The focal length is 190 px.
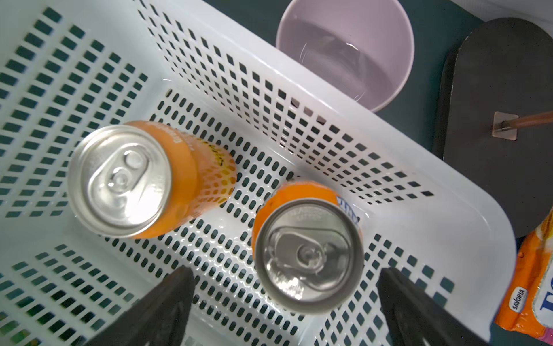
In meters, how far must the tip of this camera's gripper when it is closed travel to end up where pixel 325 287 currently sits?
0.02

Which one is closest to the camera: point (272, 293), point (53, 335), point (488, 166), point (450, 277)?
point (272, 293)

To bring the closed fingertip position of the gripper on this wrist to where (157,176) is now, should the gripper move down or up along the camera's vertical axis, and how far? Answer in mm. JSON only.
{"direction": "up", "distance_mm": 47}

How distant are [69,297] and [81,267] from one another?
0.096 feet

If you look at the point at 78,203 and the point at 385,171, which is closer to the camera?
the point at 78,203

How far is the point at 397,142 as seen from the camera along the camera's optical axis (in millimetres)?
109

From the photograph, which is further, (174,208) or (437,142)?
(437,142)

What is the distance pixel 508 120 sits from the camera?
0.660 feet

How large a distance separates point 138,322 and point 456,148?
278mm

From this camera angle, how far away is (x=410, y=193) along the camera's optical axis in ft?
0.46

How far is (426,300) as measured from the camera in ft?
0.20

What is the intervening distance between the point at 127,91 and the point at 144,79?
0.066 ft

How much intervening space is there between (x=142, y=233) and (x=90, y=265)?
0.17 m

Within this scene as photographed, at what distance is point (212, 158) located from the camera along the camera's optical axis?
146 millimetres

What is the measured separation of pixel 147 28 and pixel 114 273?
0.720ft

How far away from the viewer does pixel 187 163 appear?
0.366ft

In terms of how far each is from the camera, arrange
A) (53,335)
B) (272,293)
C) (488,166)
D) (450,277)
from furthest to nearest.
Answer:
(488,166)
(53,335)
(450,277)
(272,293)

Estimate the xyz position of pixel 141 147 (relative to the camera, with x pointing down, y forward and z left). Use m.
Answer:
(-0.011, 0.102, 0.074)

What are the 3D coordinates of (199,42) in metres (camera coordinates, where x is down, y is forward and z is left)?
(-0.078, 0.128, 0.054)

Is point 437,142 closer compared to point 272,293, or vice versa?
point 272,293

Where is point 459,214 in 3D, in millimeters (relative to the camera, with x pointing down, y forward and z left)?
(27, 124, -113)

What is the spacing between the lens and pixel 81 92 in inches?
6.24

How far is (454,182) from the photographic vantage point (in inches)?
4.44

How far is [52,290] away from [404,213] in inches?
12.10

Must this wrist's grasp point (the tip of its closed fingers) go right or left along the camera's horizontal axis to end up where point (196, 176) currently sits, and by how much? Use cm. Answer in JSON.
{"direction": "left", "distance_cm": 5.2}

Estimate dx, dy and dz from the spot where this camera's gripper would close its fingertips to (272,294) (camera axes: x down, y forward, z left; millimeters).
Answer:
(8, 2, 5)

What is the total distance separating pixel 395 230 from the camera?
0.18 meters
